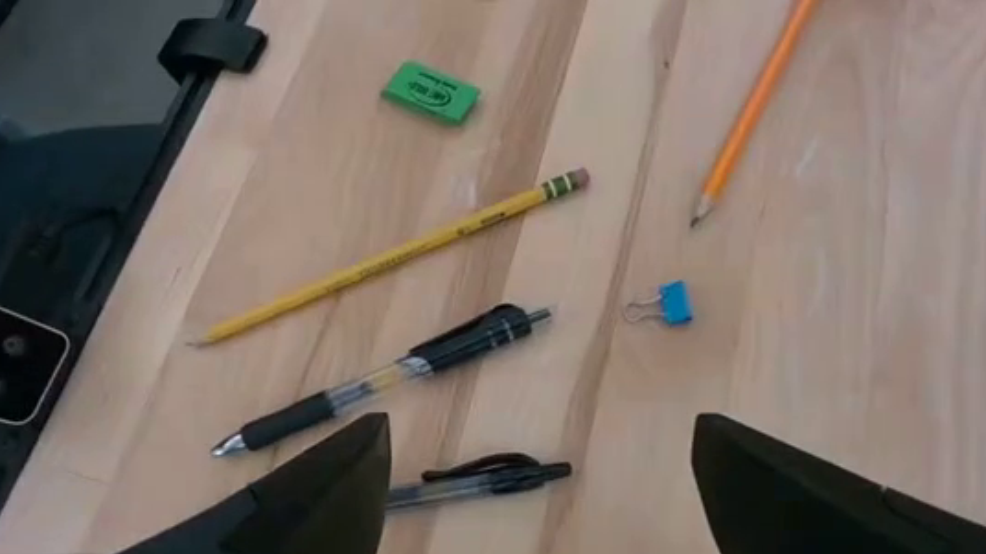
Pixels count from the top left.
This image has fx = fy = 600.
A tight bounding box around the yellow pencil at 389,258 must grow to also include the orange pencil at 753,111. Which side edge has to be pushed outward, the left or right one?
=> right
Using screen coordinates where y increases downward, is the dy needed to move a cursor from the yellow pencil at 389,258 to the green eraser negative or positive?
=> negative
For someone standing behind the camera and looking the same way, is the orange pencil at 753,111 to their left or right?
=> right
